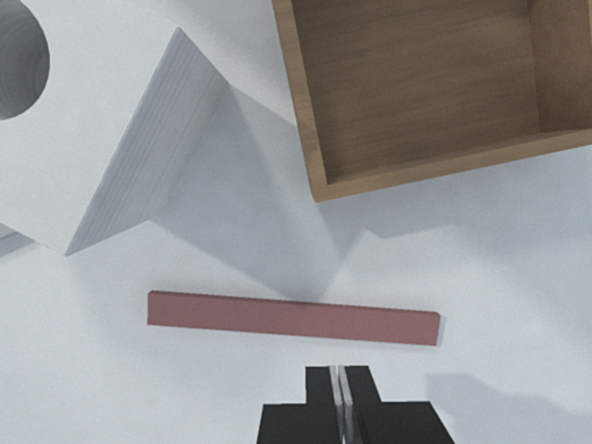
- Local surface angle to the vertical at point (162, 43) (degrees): 89
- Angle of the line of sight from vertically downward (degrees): 10
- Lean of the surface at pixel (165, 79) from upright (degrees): 0
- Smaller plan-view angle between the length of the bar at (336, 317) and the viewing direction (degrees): 82
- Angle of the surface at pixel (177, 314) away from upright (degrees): 90
